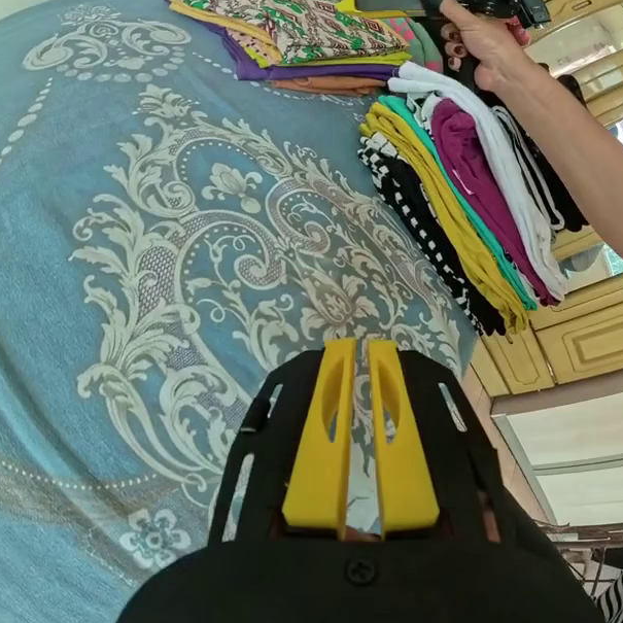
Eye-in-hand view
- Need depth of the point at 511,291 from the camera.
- About 42.9cm
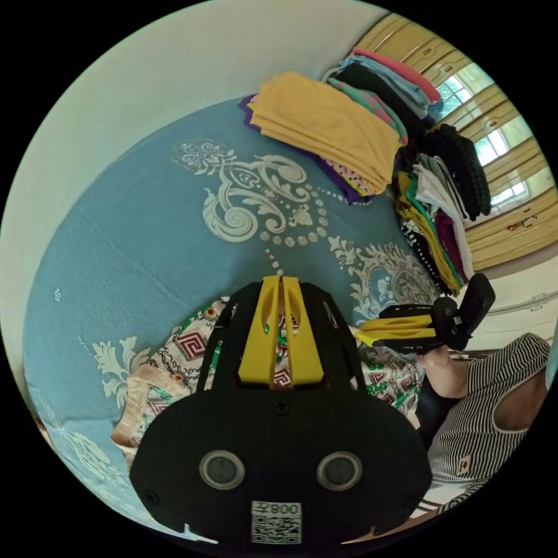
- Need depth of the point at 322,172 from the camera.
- About 42.5cm
